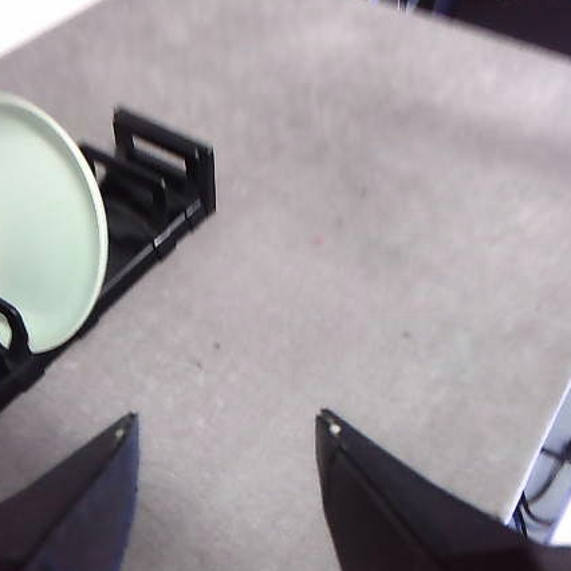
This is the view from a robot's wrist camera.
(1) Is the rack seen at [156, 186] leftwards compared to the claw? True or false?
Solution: True.
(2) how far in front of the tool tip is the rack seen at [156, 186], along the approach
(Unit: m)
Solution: 0.44 m.
